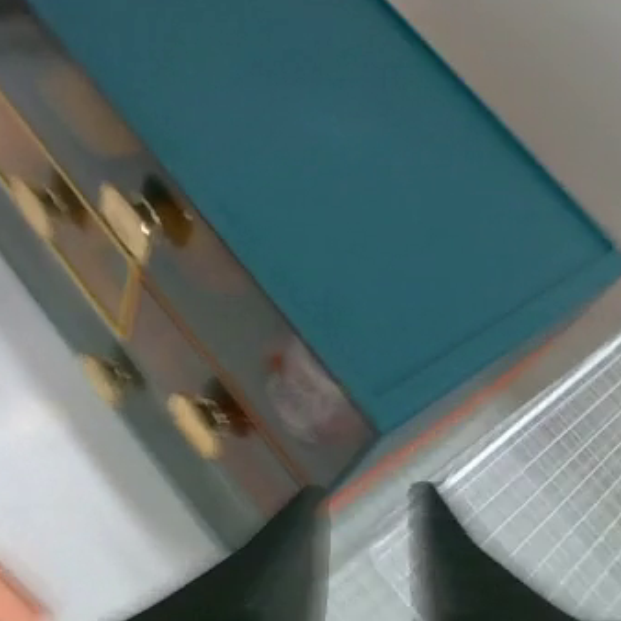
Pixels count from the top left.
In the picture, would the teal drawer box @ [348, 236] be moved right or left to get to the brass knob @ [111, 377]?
Left.
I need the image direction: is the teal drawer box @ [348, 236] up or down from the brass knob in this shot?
Up.
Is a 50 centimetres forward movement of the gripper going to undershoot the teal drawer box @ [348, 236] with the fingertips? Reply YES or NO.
NO.
